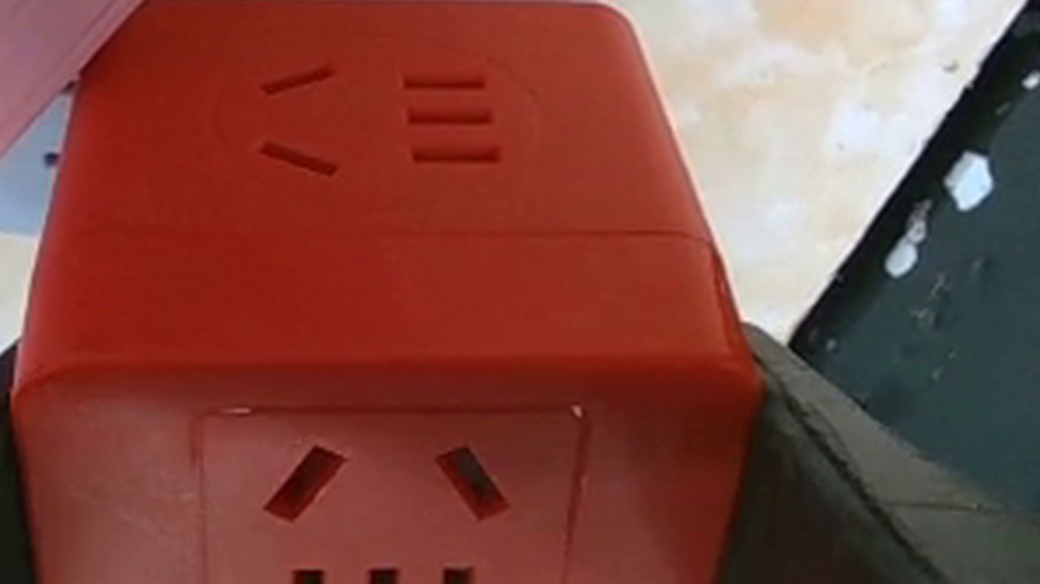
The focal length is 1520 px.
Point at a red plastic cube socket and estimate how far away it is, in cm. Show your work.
Pixel: (390, 379)
Opposite edges: (15, 407), (754, 407)
Span in the image = 754 - 15 = 739 px
Physical span ≈ 5.7 cm
Depth = focal length · physical span / span in the image = 1520 · 5.7 / 739 = 11.7 cm
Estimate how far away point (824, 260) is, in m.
0.238
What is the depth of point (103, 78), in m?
0.146
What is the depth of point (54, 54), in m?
0.143
